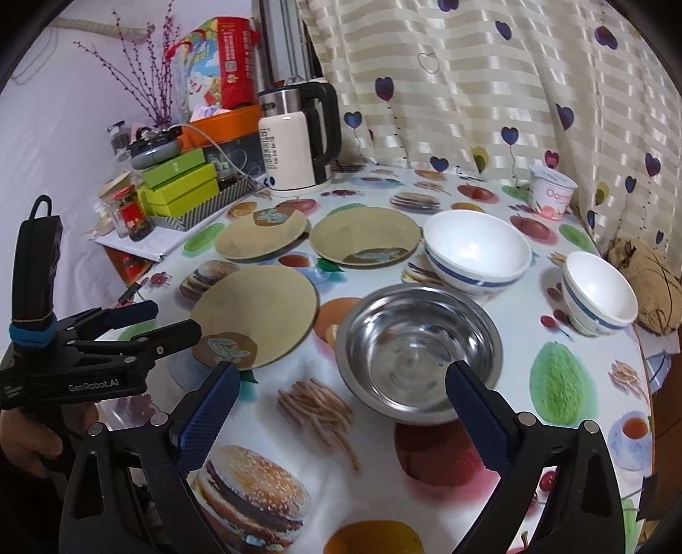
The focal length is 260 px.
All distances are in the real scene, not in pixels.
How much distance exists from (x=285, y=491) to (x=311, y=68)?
873mm

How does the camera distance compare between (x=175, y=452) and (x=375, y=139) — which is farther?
(x=375, y=139)

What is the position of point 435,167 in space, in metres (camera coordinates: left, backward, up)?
(-0.239, -0.578, 0.308)

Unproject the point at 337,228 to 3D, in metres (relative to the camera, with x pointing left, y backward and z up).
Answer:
(0.004, -0.379, 0.090)

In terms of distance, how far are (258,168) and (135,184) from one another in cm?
36.1

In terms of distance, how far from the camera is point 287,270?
0.309 m

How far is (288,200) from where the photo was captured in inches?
19.99

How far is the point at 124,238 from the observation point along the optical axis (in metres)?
0.536

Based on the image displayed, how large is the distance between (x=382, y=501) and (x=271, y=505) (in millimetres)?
78

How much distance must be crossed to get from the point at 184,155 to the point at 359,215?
17.16 inches

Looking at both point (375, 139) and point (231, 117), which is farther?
point (375, 139)

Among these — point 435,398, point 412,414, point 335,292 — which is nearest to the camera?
point 412,414

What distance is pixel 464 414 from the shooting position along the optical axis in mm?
87

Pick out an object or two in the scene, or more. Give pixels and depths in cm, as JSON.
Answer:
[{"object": "steel bowl", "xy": [418, 354], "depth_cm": 22.1}, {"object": "large blue-striped white bowl", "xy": [478, 252], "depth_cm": 25.4}, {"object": "yoghurt cup", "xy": [552, 196], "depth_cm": 35.7}]

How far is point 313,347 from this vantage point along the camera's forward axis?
240 millimetres

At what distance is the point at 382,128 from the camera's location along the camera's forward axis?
0.569 meters

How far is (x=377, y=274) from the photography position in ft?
1.009

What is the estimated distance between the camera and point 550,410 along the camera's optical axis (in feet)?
0.504
